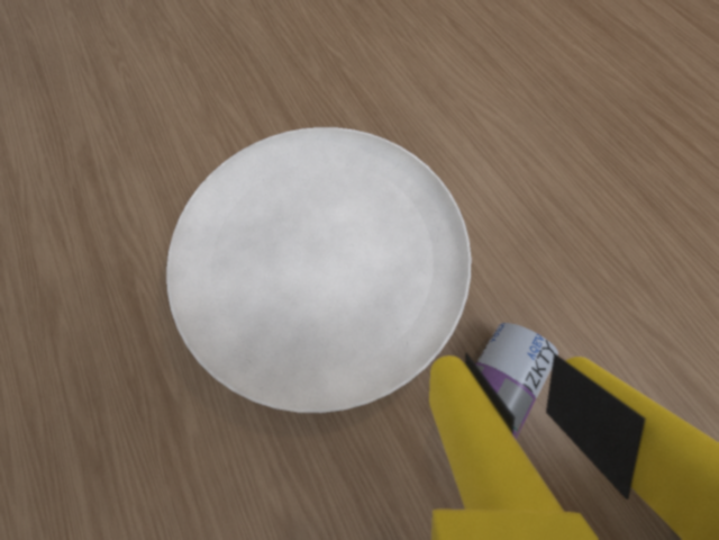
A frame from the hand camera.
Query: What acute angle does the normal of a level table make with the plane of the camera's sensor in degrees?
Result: 72 deg
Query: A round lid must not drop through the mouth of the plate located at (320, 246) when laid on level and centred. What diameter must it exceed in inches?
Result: 7.6 in
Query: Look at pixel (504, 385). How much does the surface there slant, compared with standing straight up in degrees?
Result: 70 deg
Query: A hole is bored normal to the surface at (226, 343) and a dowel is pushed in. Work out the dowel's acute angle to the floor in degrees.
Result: 69 deg
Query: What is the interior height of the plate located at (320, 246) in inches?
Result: 0.5 in
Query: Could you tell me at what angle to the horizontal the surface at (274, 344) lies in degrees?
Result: 0 deg
